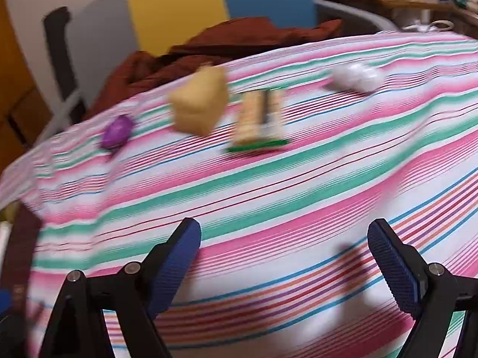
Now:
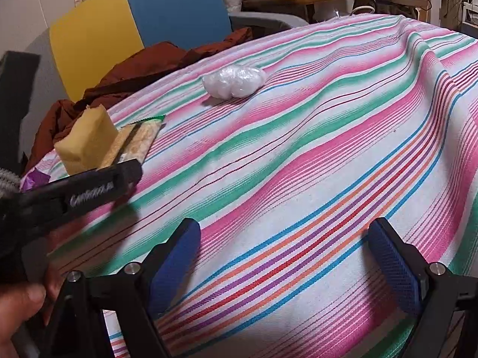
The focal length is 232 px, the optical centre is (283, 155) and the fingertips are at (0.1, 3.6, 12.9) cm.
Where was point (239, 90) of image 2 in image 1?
[363, 85]
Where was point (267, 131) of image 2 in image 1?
[392, 128]
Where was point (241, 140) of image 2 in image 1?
[374, 131]
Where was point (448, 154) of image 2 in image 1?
out of view
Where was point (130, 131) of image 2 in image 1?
[259, 96]
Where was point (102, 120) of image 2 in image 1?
[223, 80]
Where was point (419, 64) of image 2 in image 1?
out of view
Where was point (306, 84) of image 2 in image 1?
[415, 93]
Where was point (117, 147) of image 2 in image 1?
[253, 107]
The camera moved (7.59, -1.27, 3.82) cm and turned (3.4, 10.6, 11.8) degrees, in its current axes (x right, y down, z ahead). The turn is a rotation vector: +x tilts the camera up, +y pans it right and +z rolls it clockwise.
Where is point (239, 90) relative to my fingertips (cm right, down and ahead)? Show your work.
In image 1: (363, 85)
Lens distortion: too large to triangulate
Depth by eye ≈ 23.1 cm
Right of the camera ≈ -4.5 cm
Down from the camera ≈ -6.7 cm
Offset = (right, down, depth) - fingertips = (-4.5, -6.7, 23.1) - (0.1, 3.6, 12.9) = (-4.6, -10.3, 10.2) cm
Between the fingers? no
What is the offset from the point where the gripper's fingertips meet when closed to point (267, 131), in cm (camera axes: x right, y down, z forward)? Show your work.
In image 1: (392, 128)
Lens distortion: too large to triangulate
Depth by eye ≈ 19.4 cm
Right of the camera = (x - centre x) * depth / focal length = (267 - 283) * 19.4 / 232 = -1.3 cm
Down from the camera = (y - centre y) * depth / focal length = (131 - 155) * 19.4 / 232 = -2.0 cm
Offset = (right, down, depth) - fingertips = (-1.3, -2.0, 19.4) - (0.1, 3.6, 12.9) = (-1.4, -5.6, 6.5) cm
Between the fingers? no
